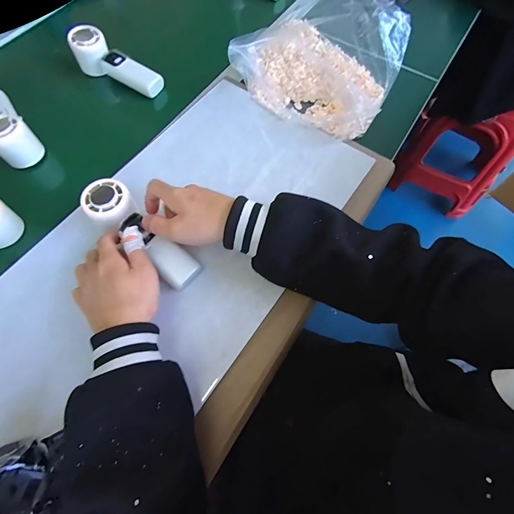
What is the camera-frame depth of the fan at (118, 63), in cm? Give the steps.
Edge pixels: (67, 32), (155, 97)
Real size across the view: about 18.7 cm
Apparent size = sqrt((155 - 67)^2 + (97 - 32)^2) = 109 px
Focal length: about 300 px
Depth = focal length * real size / apparent size = 300 * 18.7 / 109 = 51.5 cm
